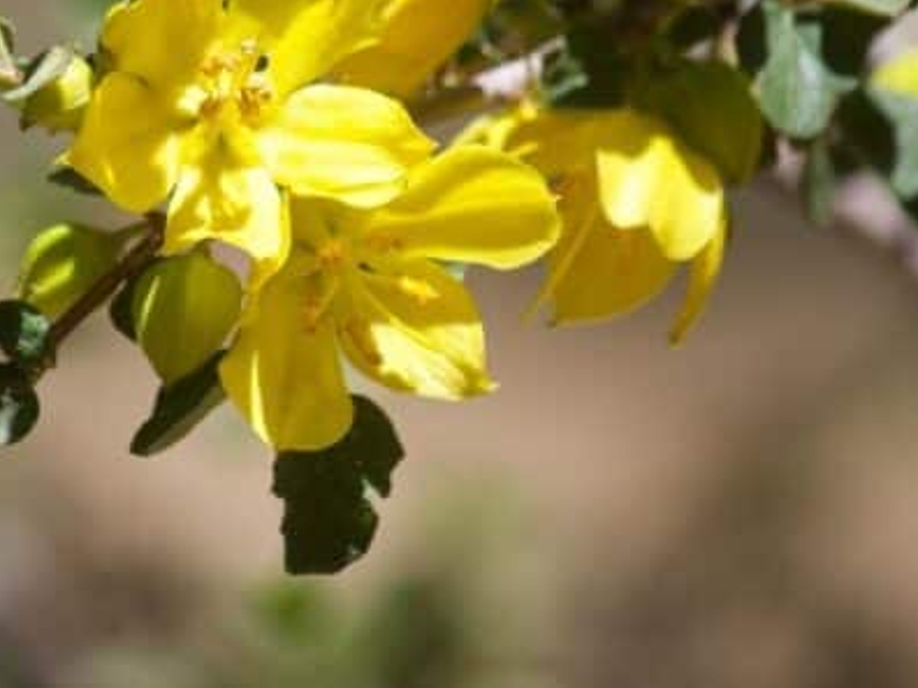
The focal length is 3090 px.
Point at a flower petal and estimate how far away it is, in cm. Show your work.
Pixel: (469, 211)
Endpoints: (369, 216), (555, 209)
Size in pixels = √((555 - 369)² + (216 - 209)²) = 186 px
Physical size ≈ 2.0 cm
Depth = focal length × physical size / size in pixels = 3090 × 2.0 / 186 = 33.2 cm
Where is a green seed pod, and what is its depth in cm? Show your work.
Pixel: (184, 311)
Endpoints: (161, 376), (207, 255)
Size in pixels = √((207 - 161)² + (376 - 255)²) = 129 px
Physical size ≈ 1.4 cm
Depth = focal length × physical size / size in pixels = 3090 × 1.4 / 129 = 33.5 cm
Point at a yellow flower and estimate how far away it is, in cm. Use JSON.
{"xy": [244, 93], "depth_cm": 34.9}
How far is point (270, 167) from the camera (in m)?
0.34
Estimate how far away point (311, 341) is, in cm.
34.1
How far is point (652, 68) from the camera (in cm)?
37.5
